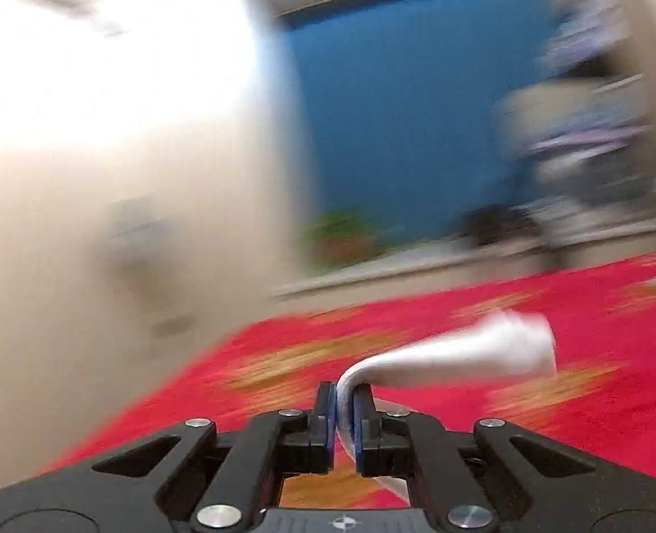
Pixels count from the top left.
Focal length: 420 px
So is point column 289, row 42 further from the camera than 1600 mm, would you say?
Yes
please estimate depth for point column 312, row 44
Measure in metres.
Maybe 2.518 m.
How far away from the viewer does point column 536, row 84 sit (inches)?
That's 75.2 in.
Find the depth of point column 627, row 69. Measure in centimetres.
It's roughly 153.9 cm from the lens.
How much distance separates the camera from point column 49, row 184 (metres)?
1.663 m from the camera.
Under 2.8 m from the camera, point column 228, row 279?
Yes
